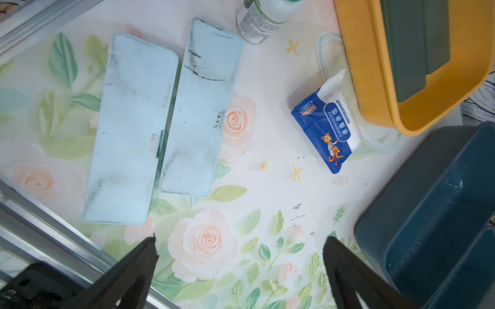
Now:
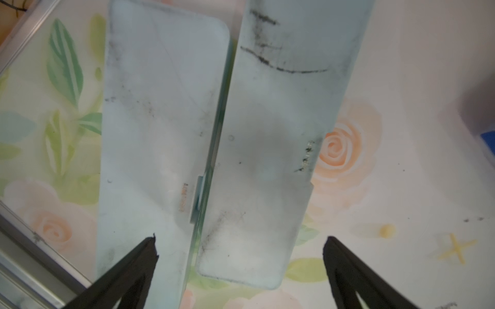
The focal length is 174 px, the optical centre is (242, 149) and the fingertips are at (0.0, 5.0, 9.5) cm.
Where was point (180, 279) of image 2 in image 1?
[148, 196]
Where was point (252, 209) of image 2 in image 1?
[192, 148]
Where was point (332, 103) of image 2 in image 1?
[228, 95]
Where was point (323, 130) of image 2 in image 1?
[225, 107]
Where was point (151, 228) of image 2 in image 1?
[131, 162]
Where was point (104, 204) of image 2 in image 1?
[98, 148]
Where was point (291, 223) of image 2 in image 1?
[212, 156]
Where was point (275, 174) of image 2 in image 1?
[203, 129]
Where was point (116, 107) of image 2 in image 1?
[113, 89]
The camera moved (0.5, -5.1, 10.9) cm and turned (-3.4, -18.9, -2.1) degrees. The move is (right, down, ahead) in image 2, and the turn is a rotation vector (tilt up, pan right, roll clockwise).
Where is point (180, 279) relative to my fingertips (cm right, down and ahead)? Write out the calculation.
Same point in image 1: (148, 196)
Lens distortion: small
With the camera's turn undone = (148, 196) rotated by (3.4, 18.9, 2.1) degrees = (212, 178)
Disparity in y = 178 − 279 = -101 px
Pixels from centre = 178 − 149 = 29 px
Depth = (focal length × move down − pixels from centre × move ahead) / disparity = (174 × (-5.1) − 29 × 10.9) / (-101) = (-887.4 − 316.1) / (-101) = -1203.5 / (-101) = 11.9 cm
Right of the camera ≈ -4.2 cm
Down from the camera ≈ 8.4 cm
From the fingertips = (right, down, depth) − fingertips = (-4.2, 8.4, 11.9) − (0.0, 5.0, 9.5) = (-4.2, 3.4, 2.4) cm
Would closing now pinch that exact spot? no
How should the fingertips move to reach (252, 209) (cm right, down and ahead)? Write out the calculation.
Same point in image 1: (192, 148)
Lens distortion: small
With the camera's turn undone = (192, 148) rotated by (3.4, 18.9, 2.1) degrees = (251, 137)
Disparity in y = 137 − 209 = -72 px
Pixels from centre = 137 − 149 = -12 px
Depth = (focal length × move down − pixels from centre × move ahead) / disparity = (174 × (-5.1) − (-12) × 10.9) / (-72) = (-887.4 − (-130.8)) / (-72) = -756.6 / (-72) = 10.5 cm
Right of the camera ≈ 0.6 cm
Down from the camera ≈ 3.4 cm
From the fingertips = (right, down, depth) − fingertips = (0.6, 3.4, 10.5) − (0.0, 5.0, 9.5) = (0.6, -1.6, 1.0) cm
Would closing now pinch that exact spot? no
